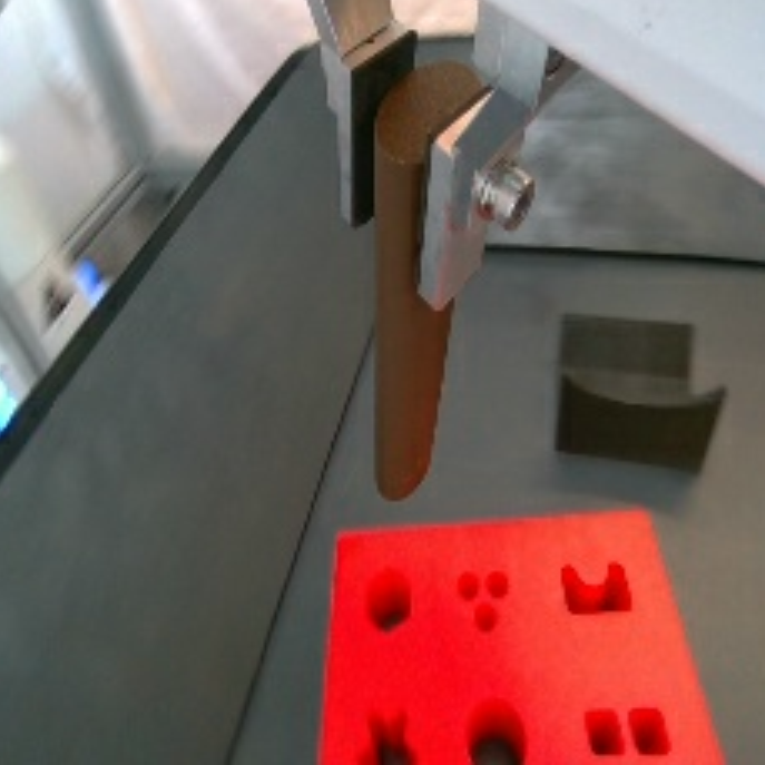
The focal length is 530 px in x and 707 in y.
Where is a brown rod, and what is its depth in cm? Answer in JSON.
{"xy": [412, 339], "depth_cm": 16.4}
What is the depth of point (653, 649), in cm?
32.3
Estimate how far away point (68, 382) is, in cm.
38.1
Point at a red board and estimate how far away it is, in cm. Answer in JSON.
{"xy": [552, 643], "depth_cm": 33.4}
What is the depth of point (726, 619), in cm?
37.3
